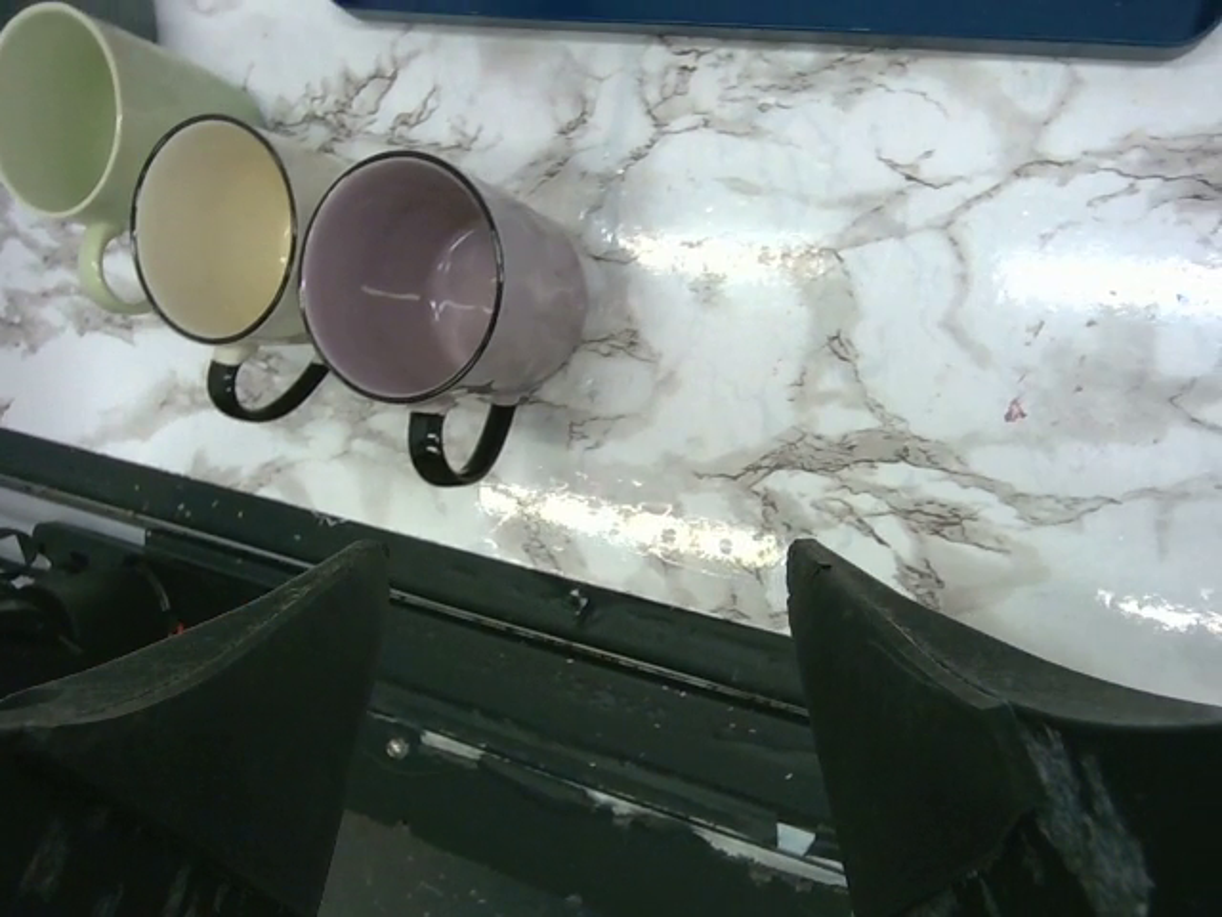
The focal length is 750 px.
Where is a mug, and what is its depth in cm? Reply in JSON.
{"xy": [443, 291], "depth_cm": 35.2}
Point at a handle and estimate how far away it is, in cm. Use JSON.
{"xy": [426, 447], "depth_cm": 28.1}
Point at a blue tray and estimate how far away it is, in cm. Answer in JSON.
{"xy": [1148, 37], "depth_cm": 25.4}
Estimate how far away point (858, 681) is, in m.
0.11
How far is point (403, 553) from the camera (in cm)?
39.1
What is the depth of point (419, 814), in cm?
39.8
